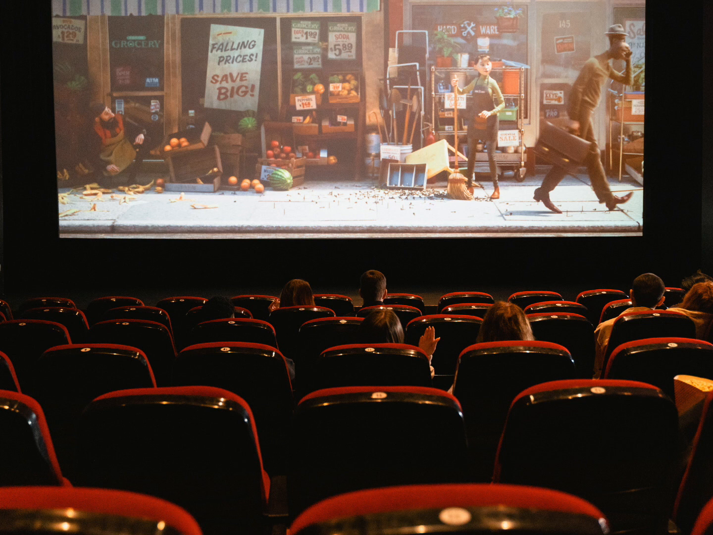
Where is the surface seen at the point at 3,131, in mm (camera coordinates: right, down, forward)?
(-4646, -1795, 8954)

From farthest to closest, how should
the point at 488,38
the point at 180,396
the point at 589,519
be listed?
the point at 488,38, the point at 180,396, the point at 589,519

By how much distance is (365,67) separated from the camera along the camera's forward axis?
865cm

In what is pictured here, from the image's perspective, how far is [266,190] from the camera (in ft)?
28.9

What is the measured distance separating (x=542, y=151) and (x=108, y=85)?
5.69 m

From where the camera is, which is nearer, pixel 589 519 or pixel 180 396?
pixel 589 519

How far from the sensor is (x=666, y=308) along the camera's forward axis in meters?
4.26

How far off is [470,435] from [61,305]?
13.5ft

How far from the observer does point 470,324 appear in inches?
144

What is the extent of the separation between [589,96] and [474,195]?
1985 mm

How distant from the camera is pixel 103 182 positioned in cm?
890

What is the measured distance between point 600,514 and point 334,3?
340 inches

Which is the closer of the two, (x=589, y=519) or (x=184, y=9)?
(x=589, y=519)

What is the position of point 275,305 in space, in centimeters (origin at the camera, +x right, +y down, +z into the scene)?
(-63, 30, 526)

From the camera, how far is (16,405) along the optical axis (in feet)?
4.47

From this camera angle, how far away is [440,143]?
872cm

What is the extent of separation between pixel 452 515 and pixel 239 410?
2.49ft

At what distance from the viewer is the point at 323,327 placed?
3.43 metres

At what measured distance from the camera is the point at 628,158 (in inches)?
355

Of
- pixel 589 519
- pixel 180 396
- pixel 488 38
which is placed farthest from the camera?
pixel 488 38

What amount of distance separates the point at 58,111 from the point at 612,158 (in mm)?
7339

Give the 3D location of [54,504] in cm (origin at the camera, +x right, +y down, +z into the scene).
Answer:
(-35, 27, 79)
